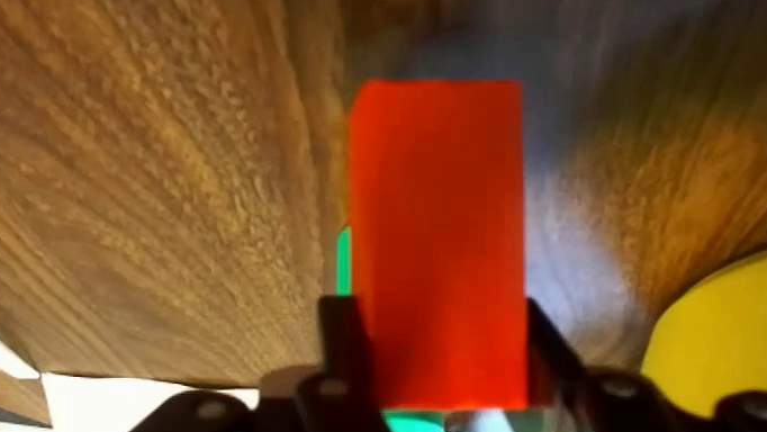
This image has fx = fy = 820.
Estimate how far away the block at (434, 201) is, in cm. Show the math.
Real size: about 6.1 cm
Edge pixels: (427, 81), (449, 412)
Apparent size = sqrt((449 - 427)^2 + (412 - 81)^2) = 332 px
Depth = focal length * real size / apparent size = 820 * 6.1 / 332 = 15.1 cm
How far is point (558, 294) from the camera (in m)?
0.286
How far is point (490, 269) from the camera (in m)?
0.151
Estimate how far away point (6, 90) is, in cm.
19.0
